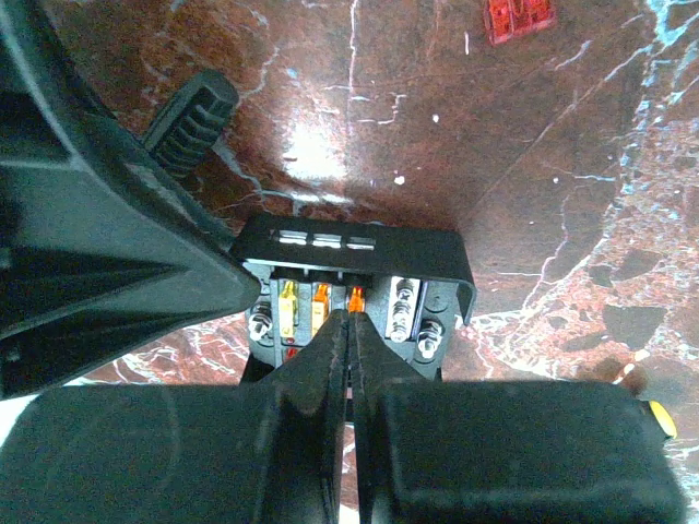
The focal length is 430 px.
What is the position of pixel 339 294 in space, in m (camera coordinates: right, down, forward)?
(-0.005, 0.010, 0.152)

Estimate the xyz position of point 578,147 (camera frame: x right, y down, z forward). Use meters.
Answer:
(0.076, -0.040, 0.143)

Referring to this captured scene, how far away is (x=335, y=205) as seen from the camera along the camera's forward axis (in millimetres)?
164

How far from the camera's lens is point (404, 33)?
5.06 inches

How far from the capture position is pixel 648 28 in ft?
0.401

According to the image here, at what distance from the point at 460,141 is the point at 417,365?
0.295 feet

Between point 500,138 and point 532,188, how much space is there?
23mm

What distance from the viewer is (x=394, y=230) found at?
0.527 feet

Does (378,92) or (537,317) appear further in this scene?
(537,317)

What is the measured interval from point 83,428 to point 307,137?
0.130 meters

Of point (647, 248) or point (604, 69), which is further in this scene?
point (647, 248)

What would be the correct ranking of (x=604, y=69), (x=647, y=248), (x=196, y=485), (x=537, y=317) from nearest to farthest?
(x=196, y=485) → (x=604, y=69) → (x=647, y=248) → (x=537, y=317)

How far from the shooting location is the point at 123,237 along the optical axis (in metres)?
0.107

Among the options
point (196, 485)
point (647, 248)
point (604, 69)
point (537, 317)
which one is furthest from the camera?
point (537, 317)

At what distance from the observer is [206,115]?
13.0 centimetres

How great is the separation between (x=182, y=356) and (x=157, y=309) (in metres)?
0.102

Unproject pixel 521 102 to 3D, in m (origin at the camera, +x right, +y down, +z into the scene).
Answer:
(0.054, -0.053, 0.137)

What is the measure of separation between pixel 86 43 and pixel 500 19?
0.428ft

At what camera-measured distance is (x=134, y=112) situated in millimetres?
150

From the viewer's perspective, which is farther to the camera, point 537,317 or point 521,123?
point 537,317

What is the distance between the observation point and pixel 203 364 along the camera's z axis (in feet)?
0.735

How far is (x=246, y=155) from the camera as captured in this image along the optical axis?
156 mm

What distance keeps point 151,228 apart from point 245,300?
0.049 meters
